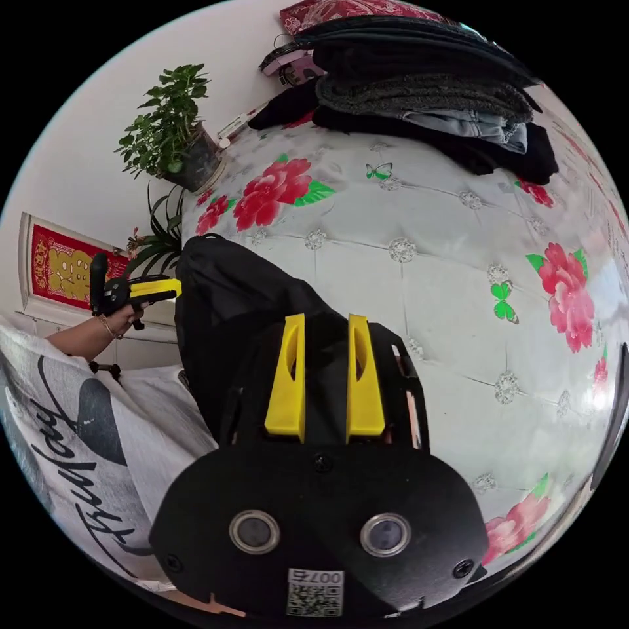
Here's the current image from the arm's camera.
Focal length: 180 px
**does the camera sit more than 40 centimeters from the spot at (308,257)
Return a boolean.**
true

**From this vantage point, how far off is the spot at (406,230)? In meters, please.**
0.388 meters

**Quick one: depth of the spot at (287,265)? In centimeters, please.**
51.0 centimeters

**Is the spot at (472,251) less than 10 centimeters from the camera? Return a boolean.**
false

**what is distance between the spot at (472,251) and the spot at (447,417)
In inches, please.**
15.0 inches

